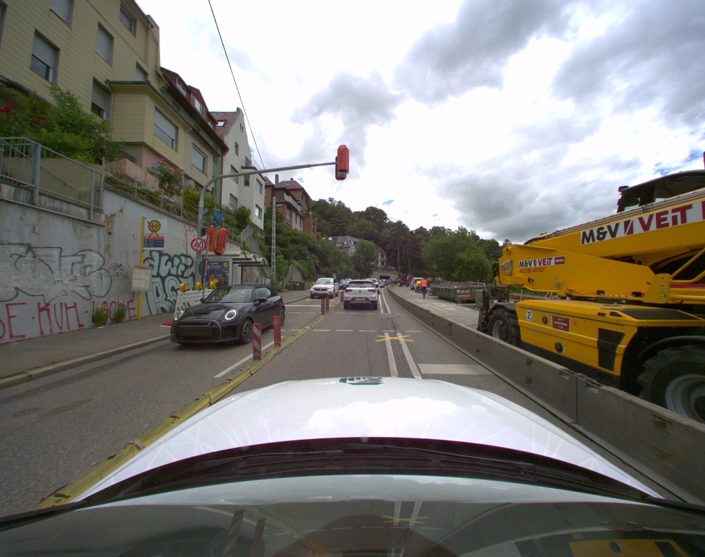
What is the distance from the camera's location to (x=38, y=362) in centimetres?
470

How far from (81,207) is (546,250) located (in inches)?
469

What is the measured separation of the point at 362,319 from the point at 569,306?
7314mm

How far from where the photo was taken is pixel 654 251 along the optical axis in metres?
3.42

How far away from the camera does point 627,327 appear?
277 cm

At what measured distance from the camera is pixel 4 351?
17.0ft

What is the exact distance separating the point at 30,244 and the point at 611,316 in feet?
37.1

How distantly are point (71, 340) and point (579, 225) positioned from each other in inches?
428

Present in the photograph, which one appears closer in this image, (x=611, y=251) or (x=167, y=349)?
(x=611, y=251)

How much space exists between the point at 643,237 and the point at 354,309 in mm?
11232

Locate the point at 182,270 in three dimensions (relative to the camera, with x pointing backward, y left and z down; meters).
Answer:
(-11.81, 7.84, -0.30)

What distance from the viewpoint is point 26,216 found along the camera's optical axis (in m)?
6.31

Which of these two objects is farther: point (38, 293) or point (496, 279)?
point (38, 293)

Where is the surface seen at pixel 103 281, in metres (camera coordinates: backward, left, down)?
(-8.07, 7.78, 0.15)

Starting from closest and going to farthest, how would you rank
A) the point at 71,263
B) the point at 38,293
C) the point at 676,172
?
the point at 676,172
the point at 38,293
the point at 71,263

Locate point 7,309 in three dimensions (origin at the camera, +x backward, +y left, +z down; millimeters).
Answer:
(-5839, 7753, 719)

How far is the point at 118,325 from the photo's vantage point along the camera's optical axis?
804 centimetres

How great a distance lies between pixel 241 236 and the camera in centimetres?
2217

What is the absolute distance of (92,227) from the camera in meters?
7.91

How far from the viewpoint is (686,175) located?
11.0ft

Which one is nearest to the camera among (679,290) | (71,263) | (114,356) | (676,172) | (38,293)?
(679,290)

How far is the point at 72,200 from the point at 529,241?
38.7ft
